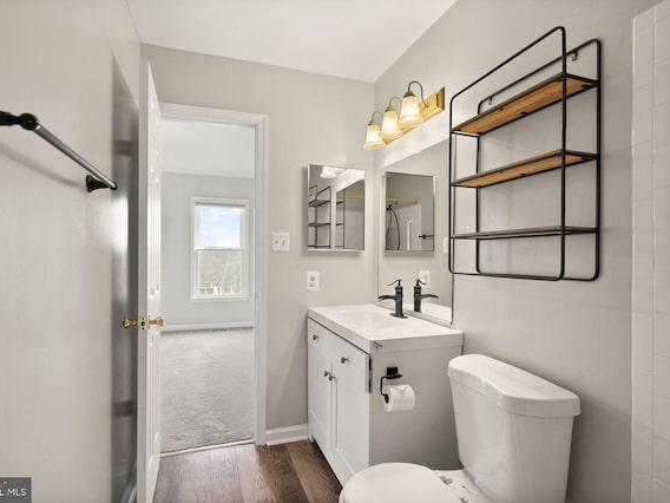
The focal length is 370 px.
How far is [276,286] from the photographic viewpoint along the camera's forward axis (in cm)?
235

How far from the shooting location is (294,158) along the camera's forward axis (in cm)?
240

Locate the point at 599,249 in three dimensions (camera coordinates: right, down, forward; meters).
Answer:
(0.81, -0.01, 1.13)

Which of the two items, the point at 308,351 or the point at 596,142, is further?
the point at 308,351

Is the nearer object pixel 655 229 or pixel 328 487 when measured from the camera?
pixel 655 229

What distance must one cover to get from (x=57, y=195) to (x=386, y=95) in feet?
6.69

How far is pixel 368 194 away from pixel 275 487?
6.06 ft

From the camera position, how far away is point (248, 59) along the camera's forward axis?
2.31 metres

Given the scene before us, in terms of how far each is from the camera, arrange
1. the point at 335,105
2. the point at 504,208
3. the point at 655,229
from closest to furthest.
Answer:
the point at 655,229 < the point at 504,208 < the point at 335,105

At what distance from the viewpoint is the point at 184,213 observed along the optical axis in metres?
5.48

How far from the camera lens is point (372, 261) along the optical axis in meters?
2.58

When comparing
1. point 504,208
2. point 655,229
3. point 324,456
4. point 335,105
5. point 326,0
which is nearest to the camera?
point 655,229

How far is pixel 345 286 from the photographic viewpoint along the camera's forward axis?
251 centimetres

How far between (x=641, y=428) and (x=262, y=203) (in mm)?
1989

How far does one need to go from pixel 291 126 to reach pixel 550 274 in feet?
5.79

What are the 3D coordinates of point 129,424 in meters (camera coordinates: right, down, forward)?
(-1.03, 0.87, 1.80)

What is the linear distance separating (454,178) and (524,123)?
1.41ft

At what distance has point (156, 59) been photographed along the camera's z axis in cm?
216

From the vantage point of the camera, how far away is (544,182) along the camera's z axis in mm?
1312

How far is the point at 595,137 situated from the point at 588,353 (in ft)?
2.21

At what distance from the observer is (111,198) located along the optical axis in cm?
151

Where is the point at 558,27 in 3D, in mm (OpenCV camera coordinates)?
(698, -699, 1158)

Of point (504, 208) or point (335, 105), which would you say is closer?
point (504, 208)
